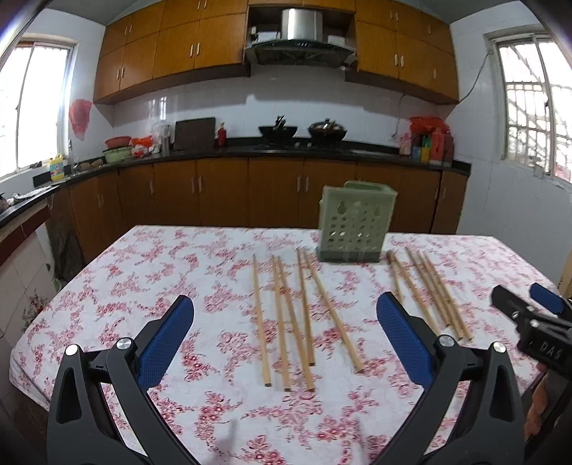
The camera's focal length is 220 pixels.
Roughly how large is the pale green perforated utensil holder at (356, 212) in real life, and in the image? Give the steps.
Physical span: about 15.3 cm
Edge pixels: (353, 262), (359, 181)
Apparent span = sqrt((359 - 353)^2 + (262 - 181)^2) = 81 px
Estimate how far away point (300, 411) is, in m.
0.15
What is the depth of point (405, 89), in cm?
151.6
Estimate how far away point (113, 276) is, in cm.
30.4
